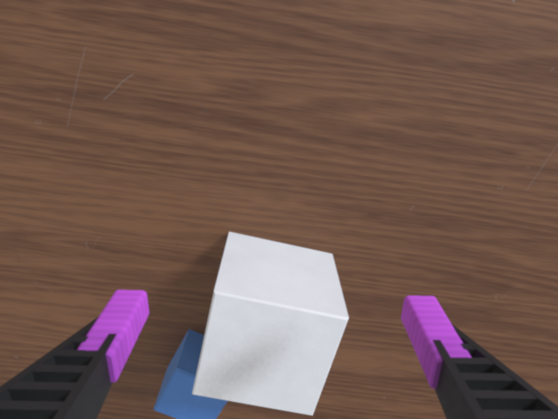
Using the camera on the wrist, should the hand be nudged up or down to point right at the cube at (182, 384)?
Down
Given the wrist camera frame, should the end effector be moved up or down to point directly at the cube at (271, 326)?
Down
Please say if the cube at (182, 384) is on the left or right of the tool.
Left
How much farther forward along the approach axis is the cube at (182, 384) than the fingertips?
2.2 in
